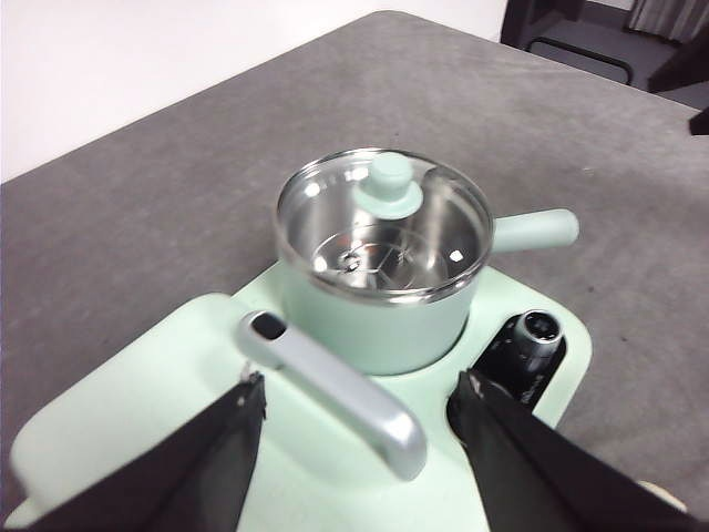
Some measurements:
The z-distance from the camera to the spot at x=469, y=444 is 11.2 cm.
The range from the camera to the spot at x=548, y=466 is 7.8 cm.
Looking through the camera, the spot at x=528, y=479 is about 8.1 cm away.
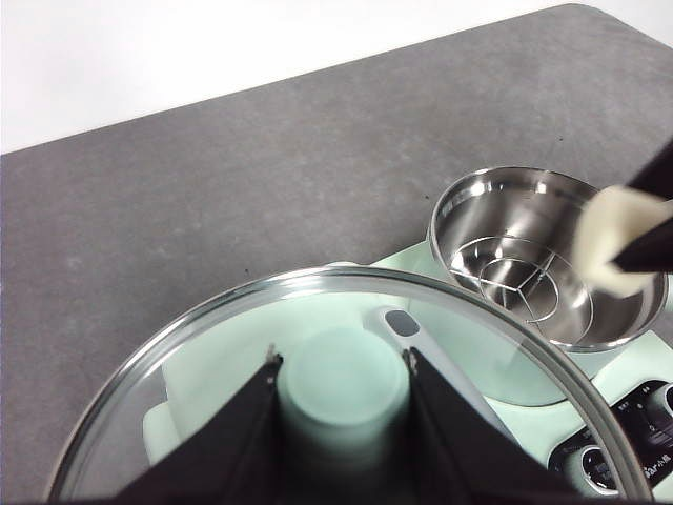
The z-distance from the camera to the spot at x=245, y=72 is 64.6 cm.
The range from the camera to the spot at x=495, y=375 is 31.9 cm.
Looking through the camera, the spot at x=135, y=319 is about 42.8 cm away.
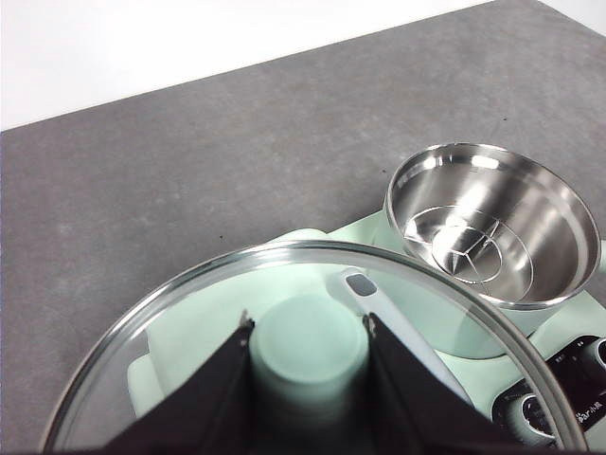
The z-distance from the camera to the spot at x=454, y=418 is 7.3 cm.
The range from the camera to the spot at x=198, y=57 is 62.3 cm.
Looking through the camera, the spot at x=8, y=274 is about 42.4 cm away.
